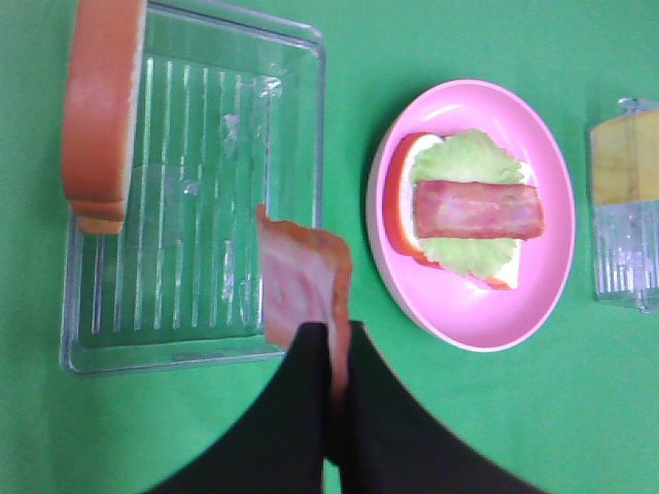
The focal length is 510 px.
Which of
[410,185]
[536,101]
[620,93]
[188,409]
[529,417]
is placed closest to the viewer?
[188,409]

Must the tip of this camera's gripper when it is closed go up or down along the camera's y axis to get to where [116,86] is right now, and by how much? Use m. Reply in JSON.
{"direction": "up", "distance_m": 0.078}

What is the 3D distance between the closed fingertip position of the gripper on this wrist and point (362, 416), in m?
0.04

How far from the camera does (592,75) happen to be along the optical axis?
52.0 cm

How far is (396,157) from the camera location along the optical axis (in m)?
0.37

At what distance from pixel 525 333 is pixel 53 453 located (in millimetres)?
329

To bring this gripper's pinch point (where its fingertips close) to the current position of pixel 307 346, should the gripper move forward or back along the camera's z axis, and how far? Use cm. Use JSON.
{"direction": "back", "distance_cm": 1.9}

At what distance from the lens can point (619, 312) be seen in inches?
20.31

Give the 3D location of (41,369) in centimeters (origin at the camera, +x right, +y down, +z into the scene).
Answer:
(-15.0, 7.6, 26.9)

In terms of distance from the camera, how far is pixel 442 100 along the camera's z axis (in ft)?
1.29

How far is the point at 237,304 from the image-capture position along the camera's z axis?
323 millimetres

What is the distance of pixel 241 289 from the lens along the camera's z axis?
1.067 ft

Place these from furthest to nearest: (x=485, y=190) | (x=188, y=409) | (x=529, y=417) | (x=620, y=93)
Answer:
(x=620, y=93) > (x=529, y=417) > (x=485, y=190) > (x=188, y=409)

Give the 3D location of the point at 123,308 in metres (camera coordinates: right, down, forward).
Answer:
(-0.116, 0.048, 0.290)

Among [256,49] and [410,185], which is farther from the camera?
[410,185]

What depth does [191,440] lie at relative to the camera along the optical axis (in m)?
0.30

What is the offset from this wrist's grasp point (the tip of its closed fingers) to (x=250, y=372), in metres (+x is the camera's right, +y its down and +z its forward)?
(-0.049, 0.062, 0.204)

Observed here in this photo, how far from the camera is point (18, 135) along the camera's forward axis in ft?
0.89

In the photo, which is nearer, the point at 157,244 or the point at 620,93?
the point at 157,244

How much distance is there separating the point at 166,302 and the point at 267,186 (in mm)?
97

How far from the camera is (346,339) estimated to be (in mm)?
104

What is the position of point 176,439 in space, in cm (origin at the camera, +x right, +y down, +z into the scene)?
(-8.8, 12.6, 30.0)

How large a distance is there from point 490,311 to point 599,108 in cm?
26.0

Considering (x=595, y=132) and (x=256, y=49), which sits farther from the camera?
(x=595, y=132)

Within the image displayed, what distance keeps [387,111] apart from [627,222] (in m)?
0.26

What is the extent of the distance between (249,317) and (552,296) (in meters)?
0.26
